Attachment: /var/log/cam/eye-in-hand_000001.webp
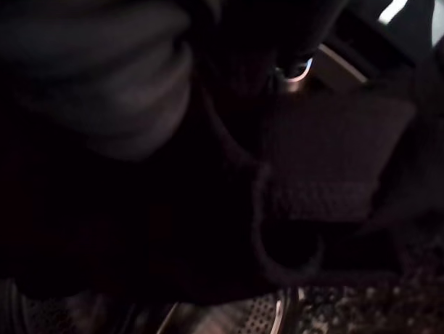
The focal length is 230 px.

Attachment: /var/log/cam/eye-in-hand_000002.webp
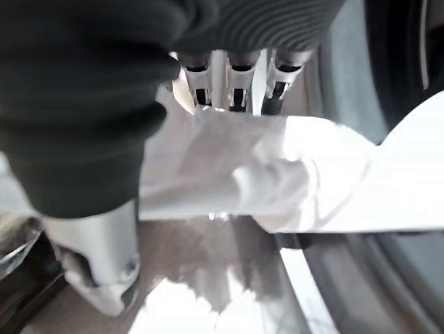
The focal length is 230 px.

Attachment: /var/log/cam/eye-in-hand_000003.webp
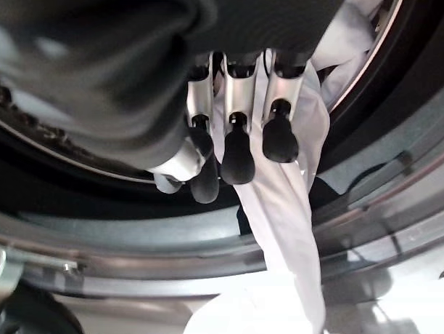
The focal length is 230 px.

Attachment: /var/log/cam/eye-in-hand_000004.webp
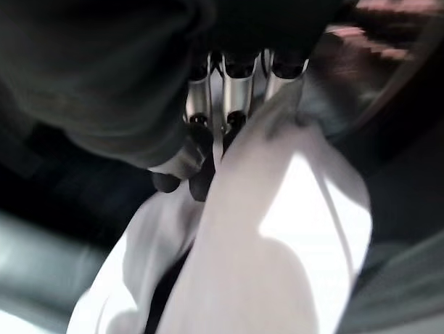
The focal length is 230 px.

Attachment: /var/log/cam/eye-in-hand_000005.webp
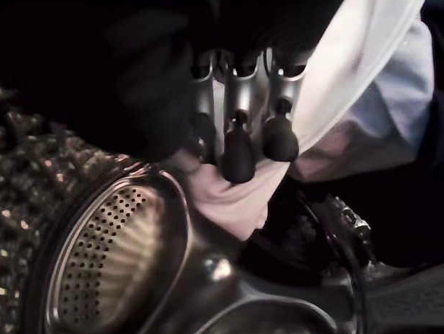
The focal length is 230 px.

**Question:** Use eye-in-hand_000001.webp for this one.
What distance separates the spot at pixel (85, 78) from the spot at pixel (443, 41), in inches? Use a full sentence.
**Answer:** Taking depth into account, the spot at pixel (85, 78) and the spot at pixel (443, 41) are 5 in apart.

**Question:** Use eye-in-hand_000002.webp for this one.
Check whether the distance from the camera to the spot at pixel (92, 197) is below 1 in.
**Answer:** no

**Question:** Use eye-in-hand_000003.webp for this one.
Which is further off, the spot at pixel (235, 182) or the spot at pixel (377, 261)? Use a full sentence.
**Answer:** Between the spot at pixel (235, 182) and the spot at pixel (377, 261), the object deeper in the scene is the spot at pixel (377, 261).

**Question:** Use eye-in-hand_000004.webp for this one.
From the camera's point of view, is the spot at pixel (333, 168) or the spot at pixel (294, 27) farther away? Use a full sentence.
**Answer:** Between the spot at pixel (294, 27) and the spot at pixel (333, 168), the one lying at greater depth is the spot at pixel (333, 168).

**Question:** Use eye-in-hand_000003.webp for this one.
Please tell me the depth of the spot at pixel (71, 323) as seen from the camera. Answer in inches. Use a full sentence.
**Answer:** The estimated depth of the spot at pixel (71, 323) from the camera is 8 in.

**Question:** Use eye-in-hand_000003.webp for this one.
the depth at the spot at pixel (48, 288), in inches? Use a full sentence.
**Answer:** Seen from the camera, the spot at pixel (48, 288) lies at a depth of 8 in.

